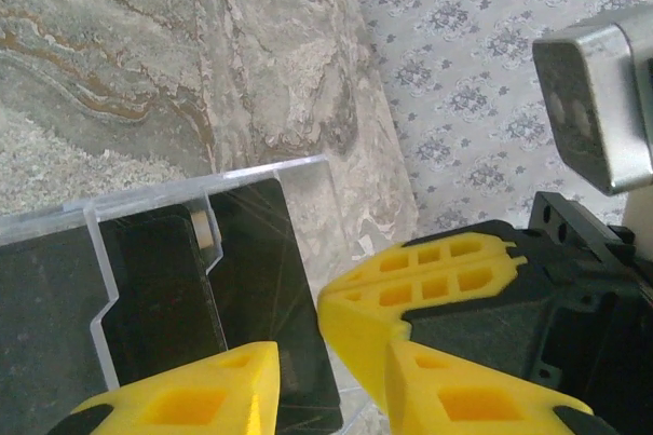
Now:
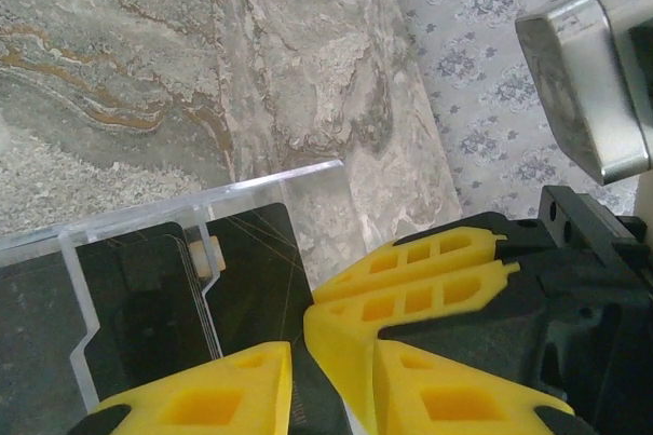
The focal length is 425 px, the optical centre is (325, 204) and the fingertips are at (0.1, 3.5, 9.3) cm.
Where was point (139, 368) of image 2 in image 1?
[147, 341]
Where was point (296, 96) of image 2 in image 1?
[271, 96]
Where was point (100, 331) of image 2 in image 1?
[119, 301]
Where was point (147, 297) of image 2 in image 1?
[156, 273]
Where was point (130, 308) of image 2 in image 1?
[140, 283]
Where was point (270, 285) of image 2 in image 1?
[264, 271]
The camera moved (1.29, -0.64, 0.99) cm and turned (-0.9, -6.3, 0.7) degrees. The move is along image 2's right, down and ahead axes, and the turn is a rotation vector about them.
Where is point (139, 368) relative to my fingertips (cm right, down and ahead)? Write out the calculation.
Same point in image 1: (147, 341)
Lens distortion: small
Corrected for the turn = (147, 341) rotated by (0.9, 6.3, -0.7) degrees = (202, 330)
Parallax in x = 202 - 139 = 63 px
Pixels from centre = 202 - 325 = -123 px
Depth = (focal length * move right - pixels from centre * move ahead) / parallax = (425 * 1.29 - (-123) * 0.99) / 63 = (548.25 - (-121.77)) / 63 = 670.02 / 63 = 10.6 cm
Right of the camera = (x - centre x) * depth / focal length = (139 - 325) * 10.6 / 425 = -4.6 cm
Down from the camera = (y - centre y) * depth / focal length = (368 - 204) * 10.6 / 425 = 4.1 cm
From the fingertips = (right, down, depth) - fingertips = (-4.6, 4.1, 10.6) - (0.1, 3.5, 9.3) = (-4.7, 0.6, 1.3) cm
Between the fingers? maybe
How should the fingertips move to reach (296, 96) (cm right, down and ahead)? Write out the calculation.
Same point in image 1: (271, 96)
Lens distortion: small
Corrected for the turn = (271, 96) rotated by (0.9, 6.3, -0.7) degrees = (317, 90)
Parallax in x = 317 - 296 = 21 px
Pixels from centre = 317 - 325 = -8 px
Depth = (focal length * move right - pixels from centre * move ahead) / parallax = (425 * 1.29 - (-8) * 0.99) / 21 = (548.25 - (-7.92)) / 21 = 556.17 / 21 = 26.5 cm
Right of the camera = (x - centre x) * depth / focal length = (296 - 325) * 26.5 / 425 = -1.8 cm
Down from the camera = (y - centre y) * depth / focal length = (96 - 204) * 26.5 / 425 = -6.7 cm
From the fingertips = (right, down, depth) - fingertips = (-1.8, -6.7, 26.5) - (0.1, 3.5, 9.3) = (-1.9, -10.2, 17.2) cm
Between the fingers? no
